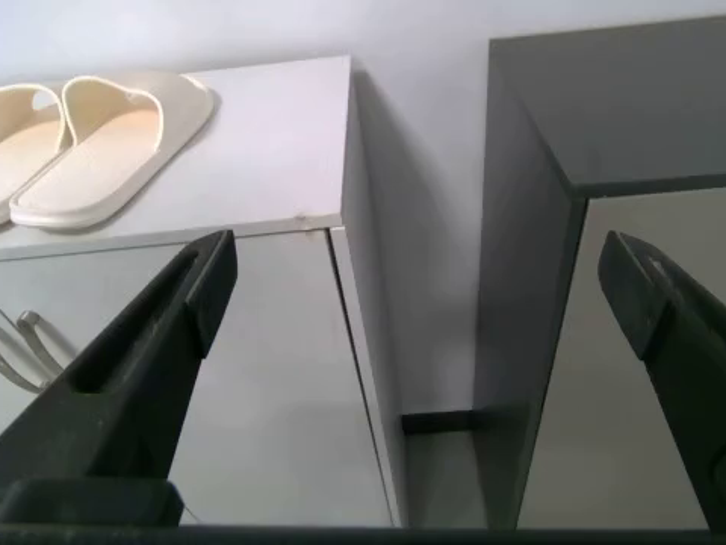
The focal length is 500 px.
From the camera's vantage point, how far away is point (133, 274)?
38.0 centimetres

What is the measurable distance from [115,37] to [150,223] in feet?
0.819

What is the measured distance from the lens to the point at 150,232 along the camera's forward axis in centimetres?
36.0

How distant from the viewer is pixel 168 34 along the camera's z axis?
49.6 cm

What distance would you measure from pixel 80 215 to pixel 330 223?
0.177m

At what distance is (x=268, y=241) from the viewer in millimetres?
360

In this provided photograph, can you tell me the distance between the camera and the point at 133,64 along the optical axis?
512mm

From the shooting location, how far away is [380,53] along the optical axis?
52.3 centimetres

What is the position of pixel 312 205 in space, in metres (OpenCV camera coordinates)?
(-0.035, -0.048, 0.354)

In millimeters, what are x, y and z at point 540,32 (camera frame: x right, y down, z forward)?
(190, -257, 518)

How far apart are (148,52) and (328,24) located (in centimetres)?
18.3

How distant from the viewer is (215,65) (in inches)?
20.47

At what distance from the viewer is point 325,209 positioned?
0.349 metres
